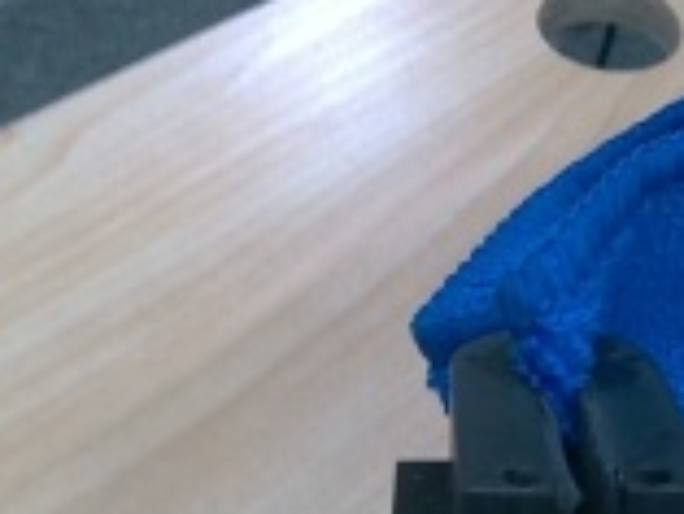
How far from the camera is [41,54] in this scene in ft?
4.163

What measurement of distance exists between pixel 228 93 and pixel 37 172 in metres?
0.063

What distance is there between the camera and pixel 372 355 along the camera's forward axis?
243 millimetres

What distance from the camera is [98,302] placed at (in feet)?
0.850

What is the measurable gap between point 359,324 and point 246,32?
0.128 metres

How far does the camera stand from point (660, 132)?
0.114 metres

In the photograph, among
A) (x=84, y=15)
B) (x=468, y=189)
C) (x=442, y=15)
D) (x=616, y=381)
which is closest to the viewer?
(x=616, y=381)

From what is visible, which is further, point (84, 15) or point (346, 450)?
point (84, 15)

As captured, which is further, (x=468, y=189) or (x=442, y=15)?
(x=442, y=15)

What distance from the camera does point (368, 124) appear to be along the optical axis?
299 millimetres

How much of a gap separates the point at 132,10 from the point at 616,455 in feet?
4.340

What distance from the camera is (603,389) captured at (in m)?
0.089

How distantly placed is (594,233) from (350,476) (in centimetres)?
13.1

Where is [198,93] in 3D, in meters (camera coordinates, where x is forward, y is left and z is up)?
(0.311, 0.044, 0.050)

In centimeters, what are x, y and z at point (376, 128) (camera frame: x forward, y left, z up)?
(29.8, -1.2, 3.9)

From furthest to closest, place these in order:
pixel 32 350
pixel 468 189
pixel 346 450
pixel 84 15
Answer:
pixel 84 15, pixel 468 189, pixel 32 350, pixel 346 450

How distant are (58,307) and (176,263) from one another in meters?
0.033

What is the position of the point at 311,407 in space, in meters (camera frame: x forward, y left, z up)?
(0.234, 0.007, -0.037)

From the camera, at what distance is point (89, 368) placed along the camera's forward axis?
0.805 feet

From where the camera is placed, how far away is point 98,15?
1.317 m

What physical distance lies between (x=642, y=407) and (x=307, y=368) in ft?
0.532

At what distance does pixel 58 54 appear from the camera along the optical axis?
1267mm

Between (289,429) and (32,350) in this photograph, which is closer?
(289,429)
